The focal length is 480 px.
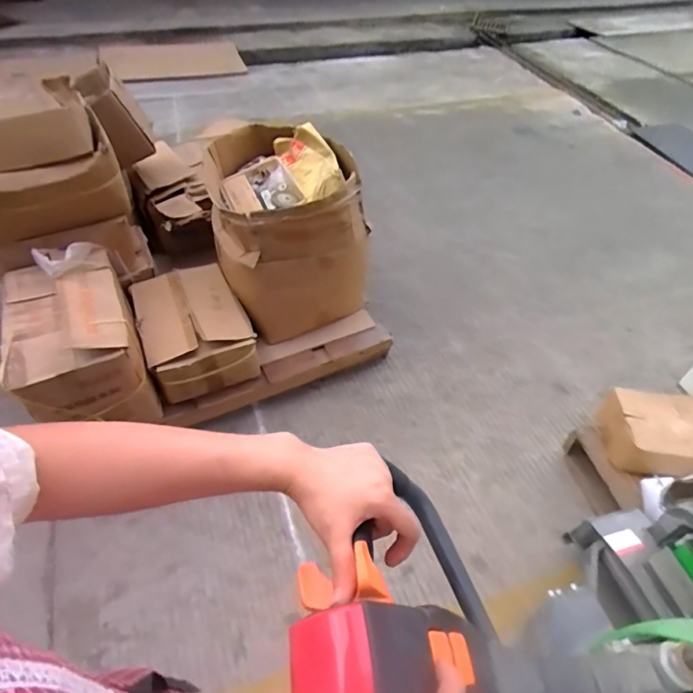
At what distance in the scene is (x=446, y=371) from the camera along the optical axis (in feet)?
5.785

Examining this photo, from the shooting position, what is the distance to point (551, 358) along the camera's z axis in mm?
1806

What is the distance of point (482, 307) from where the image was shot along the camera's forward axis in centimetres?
206.7

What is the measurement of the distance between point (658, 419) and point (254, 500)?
3.892 ft

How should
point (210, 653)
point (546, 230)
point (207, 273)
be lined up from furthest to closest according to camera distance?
point (546, 230)
point (207, 273)
point (210, 653)

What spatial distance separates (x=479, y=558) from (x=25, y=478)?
126.4 cm

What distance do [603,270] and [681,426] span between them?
3.330 ft

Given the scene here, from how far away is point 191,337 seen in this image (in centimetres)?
140.8

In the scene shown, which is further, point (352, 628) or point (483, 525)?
point (483, 525)

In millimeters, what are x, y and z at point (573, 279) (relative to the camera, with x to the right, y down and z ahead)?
(995, -295, 2116)

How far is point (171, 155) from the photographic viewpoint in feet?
5.977

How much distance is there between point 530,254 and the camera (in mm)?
2209

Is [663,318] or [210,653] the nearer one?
[210,653]

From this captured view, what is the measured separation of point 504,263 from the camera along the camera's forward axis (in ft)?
7.338

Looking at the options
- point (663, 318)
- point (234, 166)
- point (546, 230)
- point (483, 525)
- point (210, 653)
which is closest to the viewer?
point (210, 653)

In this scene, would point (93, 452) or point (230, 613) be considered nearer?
point (93, 452)

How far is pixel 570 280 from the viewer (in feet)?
6.926

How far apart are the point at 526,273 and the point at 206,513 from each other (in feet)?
5.370

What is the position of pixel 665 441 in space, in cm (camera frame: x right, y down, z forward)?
(88.0, 26.4, 133.2)

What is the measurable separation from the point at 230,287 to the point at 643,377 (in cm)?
151.2

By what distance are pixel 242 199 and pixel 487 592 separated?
1287 millimetres

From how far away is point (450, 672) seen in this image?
1.149 ft

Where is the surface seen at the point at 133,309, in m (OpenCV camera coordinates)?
(-0.707, -0.124, 1.599)
